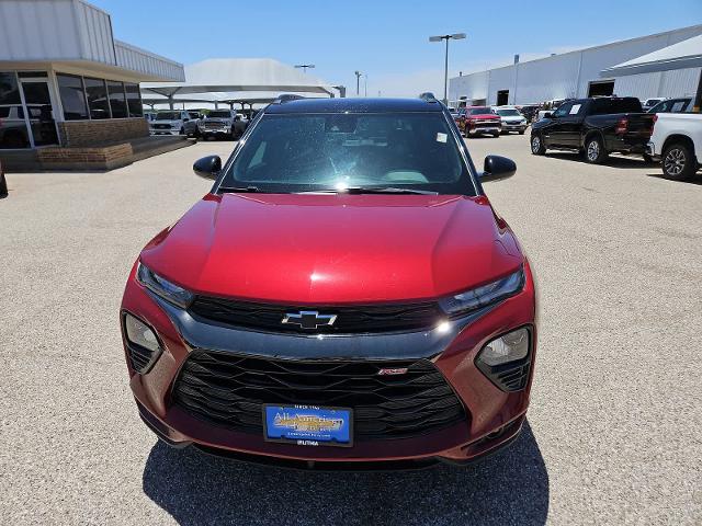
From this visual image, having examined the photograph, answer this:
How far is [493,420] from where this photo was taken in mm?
1875

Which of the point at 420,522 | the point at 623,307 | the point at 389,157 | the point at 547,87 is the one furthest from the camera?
the point at 547,87

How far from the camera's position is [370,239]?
2.11 metres

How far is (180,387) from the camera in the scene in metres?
1.92

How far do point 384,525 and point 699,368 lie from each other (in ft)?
8.23

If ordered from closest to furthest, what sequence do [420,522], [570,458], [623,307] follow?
1. [420,522]
2. [570,458]
3. [623,307]

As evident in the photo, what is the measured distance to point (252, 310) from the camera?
1.82 meters

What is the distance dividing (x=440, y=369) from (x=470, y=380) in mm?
134

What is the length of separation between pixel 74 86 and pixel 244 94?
2524 cm

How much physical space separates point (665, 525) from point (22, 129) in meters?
19.5

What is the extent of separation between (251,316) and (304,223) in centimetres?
64

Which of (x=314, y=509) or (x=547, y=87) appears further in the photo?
(x=547, y=87)

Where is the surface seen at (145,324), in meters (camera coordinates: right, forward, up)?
(-0.82, 1.98, -0.25)

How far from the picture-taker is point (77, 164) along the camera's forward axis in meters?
14.3

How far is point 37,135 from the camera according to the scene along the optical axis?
1662cm

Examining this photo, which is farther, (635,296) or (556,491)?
(635,296)

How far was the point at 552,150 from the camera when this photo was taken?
20109mm

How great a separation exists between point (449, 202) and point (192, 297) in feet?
4.70

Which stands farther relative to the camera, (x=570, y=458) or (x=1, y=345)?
(x=1, y=345)

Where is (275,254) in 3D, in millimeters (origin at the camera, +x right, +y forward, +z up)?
(-303, 2000, 33)

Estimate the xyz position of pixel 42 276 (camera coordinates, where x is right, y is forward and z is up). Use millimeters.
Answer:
(-3251, 5227, -144)

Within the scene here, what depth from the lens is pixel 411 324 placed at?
177cm

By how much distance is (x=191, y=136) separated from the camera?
100ft
